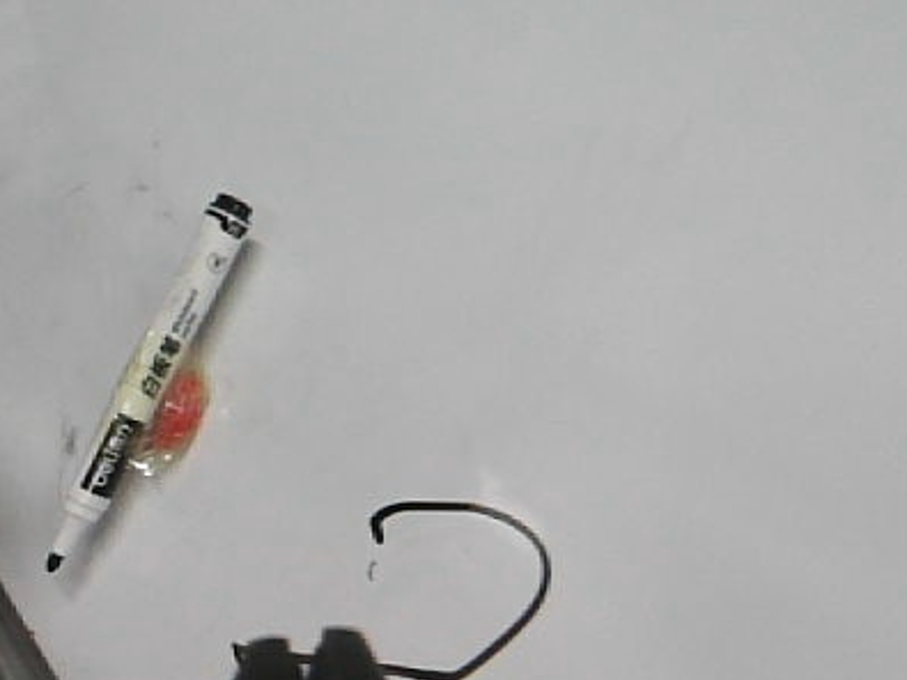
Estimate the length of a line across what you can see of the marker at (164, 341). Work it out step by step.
Real size ~ 13.7 cm
Edges: (48, 567), (237, 200)
Apparent size = sqrt((237 - 48)**2 + (567 - 200)**2) = 413 px
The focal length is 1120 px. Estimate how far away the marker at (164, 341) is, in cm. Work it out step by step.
Depth = focal length * real size / apparent size = 1120 * 13.7 / 413 = 37.2 cm
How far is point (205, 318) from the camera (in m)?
0.395
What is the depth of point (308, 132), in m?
0.388
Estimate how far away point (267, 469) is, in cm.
35.8
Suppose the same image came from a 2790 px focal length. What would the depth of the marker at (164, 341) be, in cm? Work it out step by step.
Depth = focal length * real size / apparent size = 2790 * 13.7 / 413 = 92.5 cm
